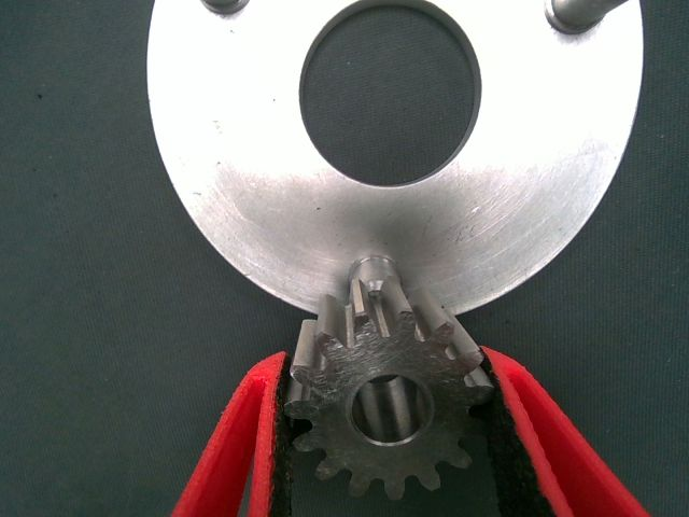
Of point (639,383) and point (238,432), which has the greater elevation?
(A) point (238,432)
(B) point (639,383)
A
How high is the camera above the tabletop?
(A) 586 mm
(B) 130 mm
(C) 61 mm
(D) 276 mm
B
